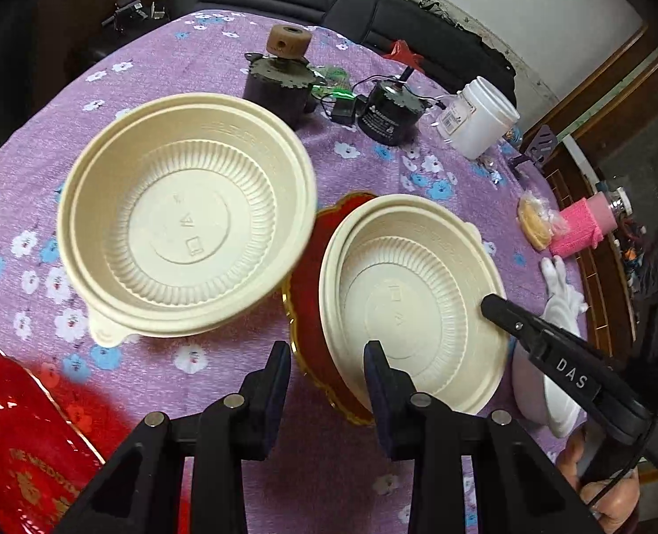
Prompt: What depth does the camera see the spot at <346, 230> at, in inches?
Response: 5.4

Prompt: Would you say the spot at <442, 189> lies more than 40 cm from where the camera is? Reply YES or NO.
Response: NO

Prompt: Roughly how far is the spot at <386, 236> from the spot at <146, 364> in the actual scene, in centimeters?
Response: 16.7

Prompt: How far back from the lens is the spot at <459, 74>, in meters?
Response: 0.952

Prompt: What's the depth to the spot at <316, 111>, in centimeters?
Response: 24.3

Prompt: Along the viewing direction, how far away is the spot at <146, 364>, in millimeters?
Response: 118

